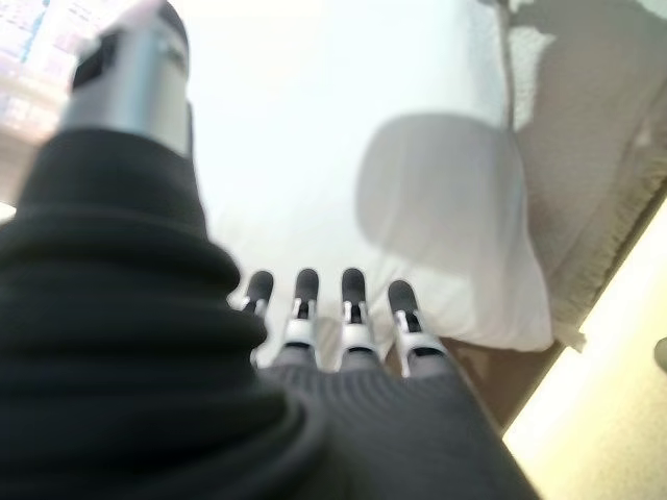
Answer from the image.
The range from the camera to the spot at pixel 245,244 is 46.2 centimetres.
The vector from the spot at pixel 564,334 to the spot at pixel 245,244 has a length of 43.0 centimetres.
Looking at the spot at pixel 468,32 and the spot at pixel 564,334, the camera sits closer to the spot at pixel 468,32.
